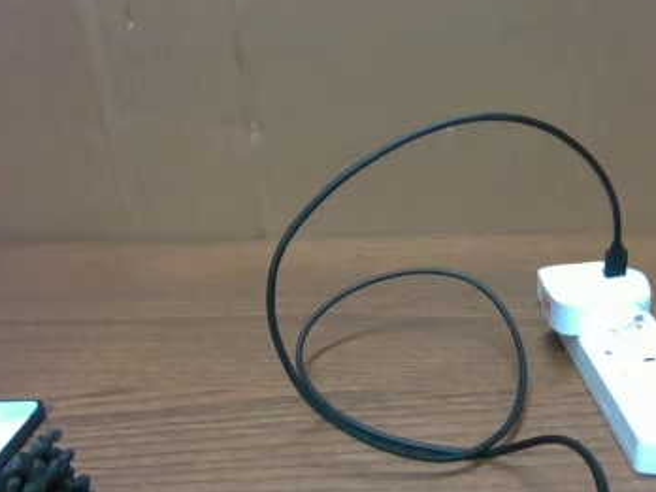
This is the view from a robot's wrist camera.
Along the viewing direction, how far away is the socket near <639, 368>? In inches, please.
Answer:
13.9in
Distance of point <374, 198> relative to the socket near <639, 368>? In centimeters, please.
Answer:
32.7cm
